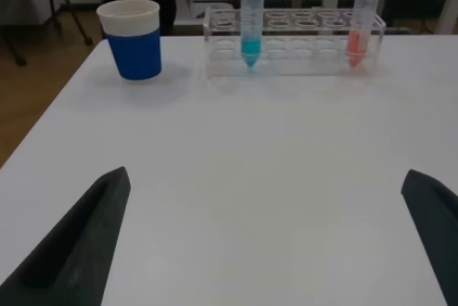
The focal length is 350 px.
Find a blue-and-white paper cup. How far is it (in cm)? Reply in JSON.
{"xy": [130, 21], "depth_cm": 41.6}
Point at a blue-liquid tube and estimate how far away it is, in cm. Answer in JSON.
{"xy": [250, 43], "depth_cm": 46.8}
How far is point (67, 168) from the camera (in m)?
0.353
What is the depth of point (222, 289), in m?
0.255
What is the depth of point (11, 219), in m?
0.304
